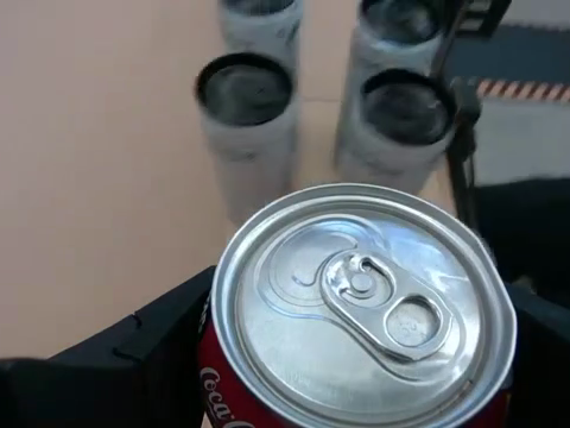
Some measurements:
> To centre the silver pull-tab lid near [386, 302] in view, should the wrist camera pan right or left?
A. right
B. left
A.
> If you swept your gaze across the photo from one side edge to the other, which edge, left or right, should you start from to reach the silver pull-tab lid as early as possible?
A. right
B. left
A.
